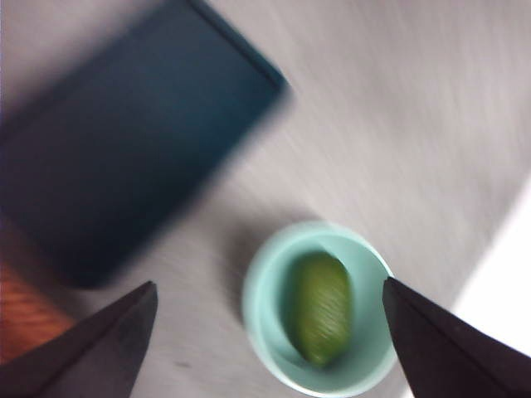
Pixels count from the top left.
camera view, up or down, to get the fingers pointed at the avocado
down
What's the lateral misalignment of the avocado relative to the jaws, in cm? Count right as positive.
3.6
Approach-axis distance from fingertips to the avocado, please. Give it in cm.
13.8
